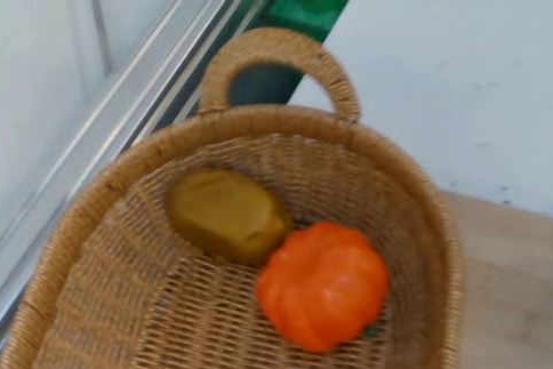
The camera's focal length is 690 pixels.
Is it true that the part of the basket at (447, 286) is anywhere but the left half of the image?

Yes.

Would shoving the basket at (447, 286) leftward bring it closer to the middle of the picture?

Yes.

